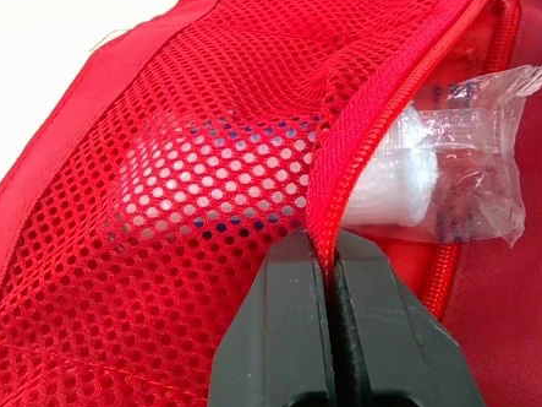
Prompt: I want to know how far the surface at (239, 235) is from the camera.
Response: approx. 10.8 cm

Prompt: The surface at (488, 129) closer than the surface at (175, 300)?
Response: no

Prompt: Find the depth of the surface at (224, 88).
Response: approx. 14.1 cm

Prompt: how far apart the surface at (175, 300) and the surface at (224, 88)
Response: approx. 6.6 cm

